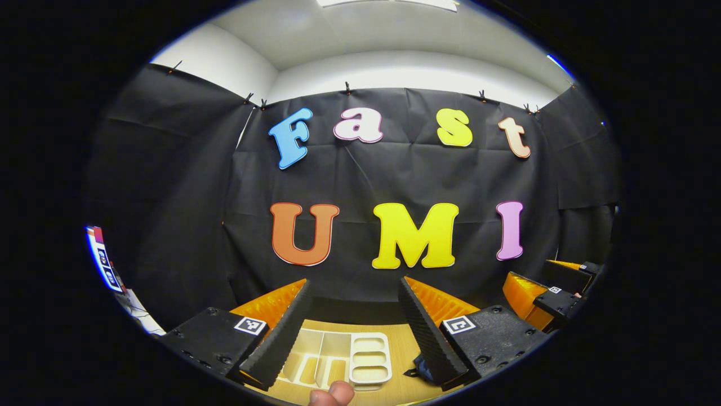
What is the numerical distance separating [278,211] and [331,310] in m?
0.51

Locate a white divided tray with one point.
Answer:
(338, 361)

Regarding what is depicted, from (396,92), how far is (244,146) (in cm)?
81.1

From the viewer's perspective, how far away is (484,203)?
58.2 centimetres

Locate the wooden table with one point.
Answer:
(403, 352)

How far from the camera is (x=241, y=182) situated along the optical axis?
2.182ft

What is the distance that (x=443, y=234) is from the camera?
0.59 metres

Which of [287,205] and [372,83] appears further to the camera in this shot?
[372,83]

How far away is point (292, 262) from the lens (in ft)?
2.10

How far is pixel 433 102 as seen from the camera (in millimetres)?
688

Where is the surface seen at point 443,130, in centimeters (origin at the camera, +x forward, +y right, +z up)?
(66.2, 37.1, 37.4)

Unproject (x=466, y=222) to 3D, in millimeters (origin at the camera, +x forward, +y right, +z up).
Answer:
(585, 404, -73)

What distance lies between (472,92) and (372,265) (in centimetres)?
121.6

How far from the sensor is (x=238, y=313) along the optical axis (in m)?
0.07

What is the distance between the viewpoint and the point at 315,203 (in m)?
0.66

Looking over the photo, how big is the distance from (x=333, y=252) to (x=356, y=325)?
0.40 meters

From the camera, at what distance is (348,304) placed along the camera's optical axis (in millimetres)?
619

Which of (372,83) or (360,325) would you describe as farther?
(372,83)
